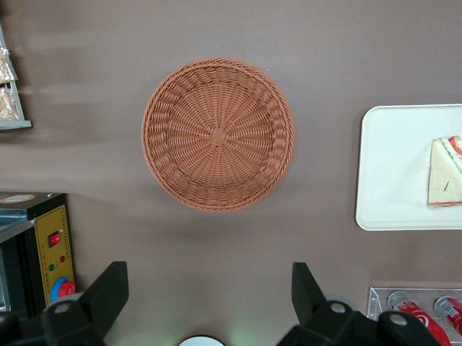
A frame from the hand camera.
(1) Is the reddish-brown wicker basket at [217, 133] narrower than 10cm or not? Yes or no?
Solution: no
(2) Taking the tray at [398, 133] as the reference point, is the reddish-brown wicker basket at [217, 133] to the right or to the left in the picture?
Solution: left
